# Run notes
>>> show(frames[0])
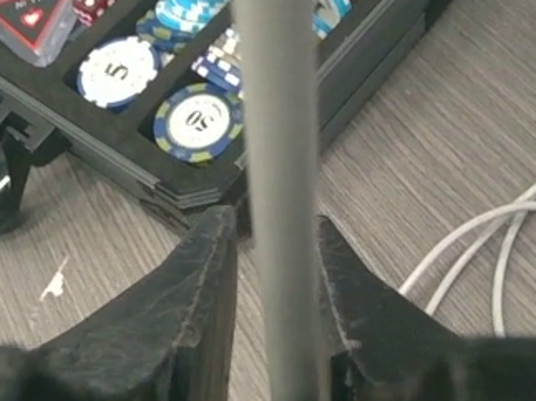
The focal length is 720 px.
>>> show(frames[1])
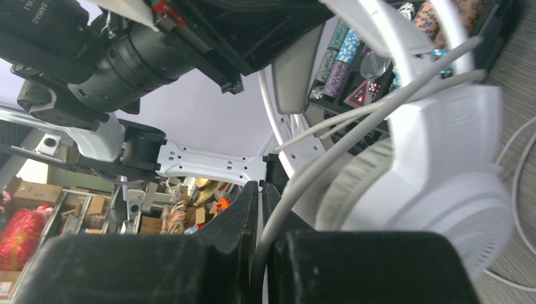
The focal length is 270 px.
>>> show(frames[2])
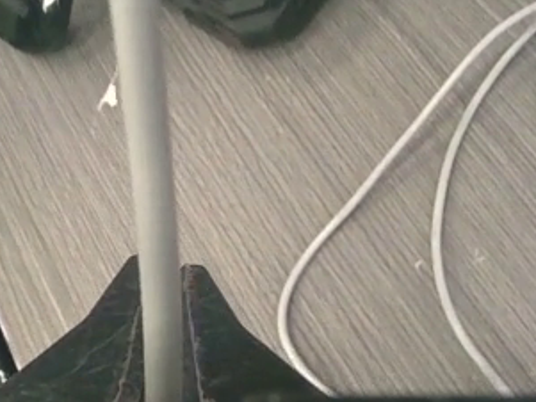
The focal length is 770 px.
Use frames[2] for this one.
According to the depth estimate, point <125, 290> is 12.3 cm from the camera.
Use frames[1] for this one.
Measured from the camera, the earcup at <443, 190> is 11.3 cm away.
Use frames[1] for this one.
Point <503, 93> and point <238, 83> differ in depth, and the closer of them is point <238, 83>.
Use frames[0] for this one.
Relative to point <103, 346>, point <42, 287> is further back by 25.7 cm.
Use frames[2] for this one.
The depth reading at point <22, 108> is 38.5 cm.
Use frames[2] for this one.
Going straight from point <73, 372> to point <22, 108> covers 32.2 cm.
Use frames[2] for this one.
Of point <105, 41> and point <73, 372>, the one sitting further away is point <105, 41>.
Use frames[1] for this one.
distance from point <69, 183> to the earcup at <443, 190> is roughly 449.6 cm
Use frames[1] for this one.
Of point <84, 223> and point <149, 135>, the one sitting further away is point <84, 223>.
